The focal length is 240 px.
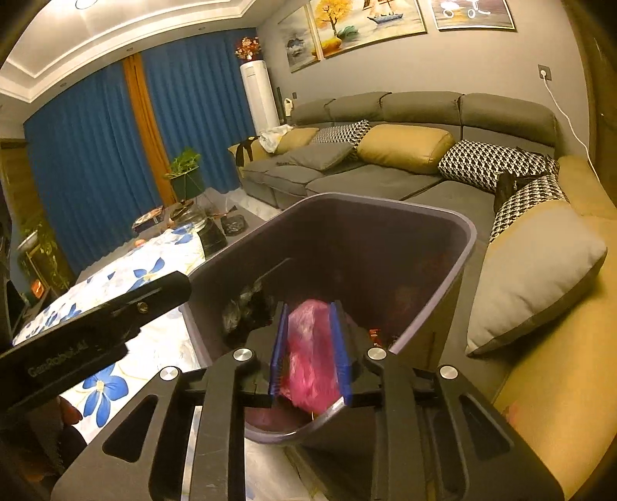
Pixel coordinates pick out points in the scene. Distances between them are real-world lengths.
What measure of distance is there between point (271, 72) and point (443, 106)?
2605 millimetres

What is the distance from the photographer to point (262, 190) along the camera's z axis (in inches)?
88.11

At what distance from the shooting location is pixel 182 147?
2587 millimetres

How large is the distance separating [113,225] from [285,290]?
3249 mm

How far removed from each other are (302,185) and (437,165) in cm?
84.7

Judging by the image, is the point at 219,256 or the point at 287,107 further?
the point at 287,107

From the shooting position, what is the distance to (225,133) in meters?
2.843

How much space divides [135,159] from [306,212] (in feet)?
10.248

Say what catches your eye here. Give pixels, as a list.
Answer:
- pink plastic bag [309, 366]

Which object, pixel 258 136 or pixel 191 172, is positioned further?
pixel 258 136

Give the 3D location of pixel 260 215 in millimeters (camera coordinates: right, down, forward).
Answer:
(-433, -352, 2211)

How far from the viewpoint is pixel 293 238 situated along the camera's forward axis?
12.64 inches

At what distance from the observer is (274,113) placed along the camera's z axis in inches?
109.74

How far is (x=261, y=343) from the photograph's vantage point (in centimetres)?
8.6

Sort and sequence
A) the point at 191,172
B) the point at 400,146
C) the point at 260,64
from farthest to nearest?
the point at 260,64
the point at 400,146
the point at 191,172

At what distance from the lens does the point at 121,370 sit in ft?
0.580

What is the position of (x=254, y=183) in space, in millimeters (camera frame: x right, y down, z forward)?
(-531, -698, 2310)

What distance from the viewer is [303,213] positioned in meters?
0.320
